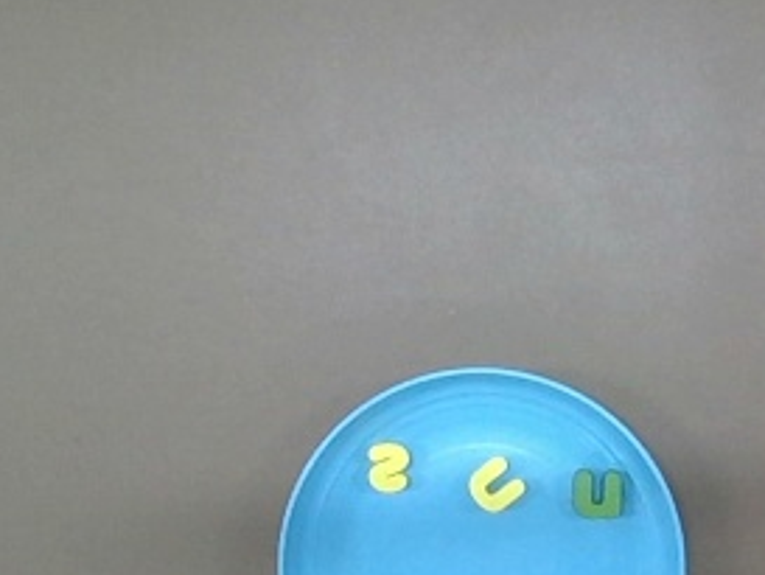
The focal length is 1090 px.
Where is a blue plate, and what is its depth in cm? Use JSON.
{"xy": [480, 548], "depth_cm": 54.7}
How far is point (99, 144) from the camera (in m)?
0.546
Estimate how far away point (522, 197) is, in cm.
54.5
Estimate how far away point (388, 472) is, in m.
0.541
